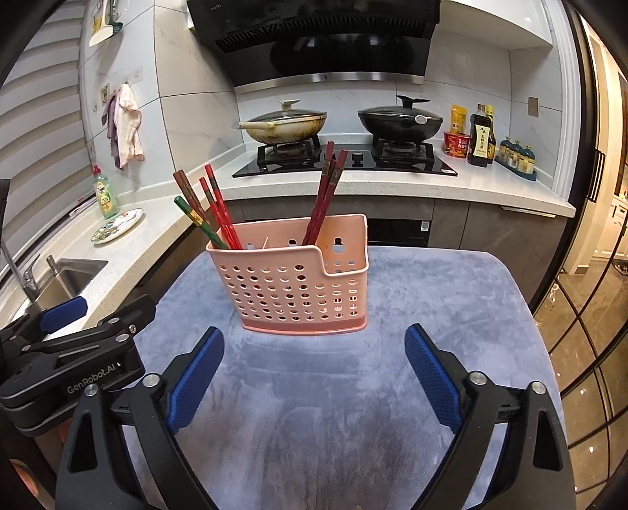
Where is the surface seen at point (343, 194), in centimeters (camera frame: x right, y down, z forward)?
(7.8, -19.5, 66.6)

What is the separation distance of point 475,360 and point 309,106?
3.888ft

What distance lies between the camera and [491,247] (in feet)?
2.236

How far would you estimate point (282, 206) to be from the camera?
0.715m

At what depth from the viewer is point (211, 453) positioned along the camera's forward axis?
0.195m

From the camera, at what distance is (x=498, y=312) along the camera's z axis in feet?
0.997

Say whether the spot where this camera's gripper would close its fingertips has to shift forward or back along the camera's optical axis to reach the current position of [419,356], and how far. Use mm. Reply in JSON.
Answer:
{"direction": "back", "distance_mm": 38}

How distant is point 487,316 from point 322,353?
26.0cm

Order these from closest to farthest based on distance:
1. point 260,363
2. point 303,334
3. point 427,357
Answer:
point 427,357, point 260,363, point 303,334

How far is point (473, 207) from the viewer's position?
0.615 metres

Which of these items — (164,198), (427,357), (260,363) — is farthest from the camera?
(164,198)

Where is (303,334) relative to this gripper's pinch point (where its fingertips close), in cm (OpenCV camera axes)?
(-1.8, 6.1, 19.9)

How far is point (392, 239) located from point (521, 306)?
47.5cm

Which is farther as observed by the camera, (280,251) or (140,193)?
(140,193)

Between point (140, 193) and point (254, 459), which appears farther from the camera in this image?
point (140, 193)

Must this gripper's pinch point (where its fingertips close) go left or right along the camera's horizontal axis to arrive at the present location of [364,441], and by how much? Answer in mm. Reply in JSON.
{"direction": "right", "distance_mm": 51}

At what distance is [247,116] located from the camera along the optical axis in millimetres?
1059

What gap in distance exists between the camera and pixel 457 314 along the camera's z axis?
31.7 centimetres

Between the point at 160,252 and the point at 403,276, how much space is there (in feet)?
1.718

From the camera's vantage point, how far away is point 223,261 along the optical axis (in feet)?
0.885

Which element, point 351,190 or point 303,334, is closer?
point 303,334

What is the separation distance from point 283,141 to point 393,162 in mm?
392

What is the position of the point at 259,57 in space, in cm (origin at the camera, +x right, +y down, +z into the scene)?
(-24.3, -89.1, 74.9)

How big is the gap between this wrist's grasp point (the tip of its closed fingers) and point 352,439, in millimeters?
172

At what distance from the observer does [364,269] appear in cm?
26.5

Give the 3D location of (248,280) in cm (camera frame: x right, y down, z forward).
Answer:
(-7.9, 2.0, 28.1)

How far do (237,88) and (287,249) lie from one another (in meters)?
1.125
